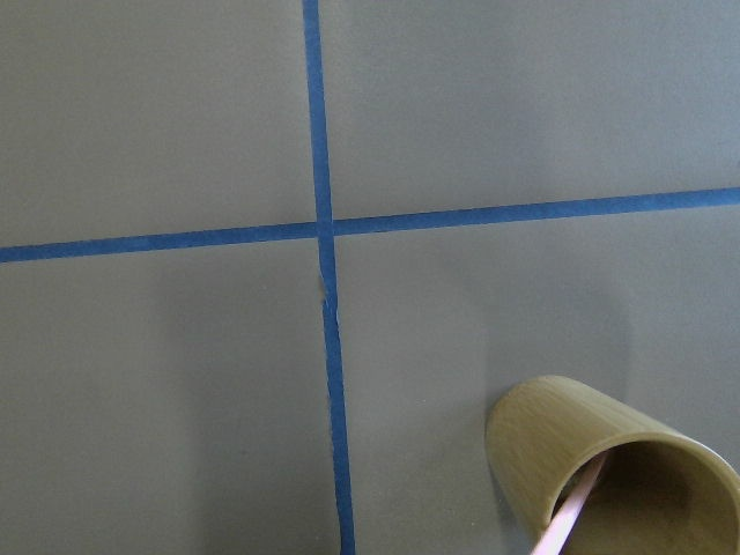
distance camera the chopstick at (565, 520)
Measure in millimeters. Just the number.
211
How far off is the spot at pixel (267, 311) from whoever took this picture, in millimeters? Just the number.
343
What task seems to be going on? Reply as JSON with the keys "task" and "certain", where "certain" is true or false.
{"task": "moving or handling a tan cup with a pale pink stick in its opening", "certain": false}
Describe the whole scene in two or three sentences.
A flat grey surface is divided by strips of blue tape that cross each other. At the lower right is a tan, open-ended cup or tube, partly cut off by the edge of the photo. A thin pale pink stick reaches from the bottom edge into its opening.
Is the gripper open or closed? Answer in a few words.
Can't tell, no jaws clearly visible.
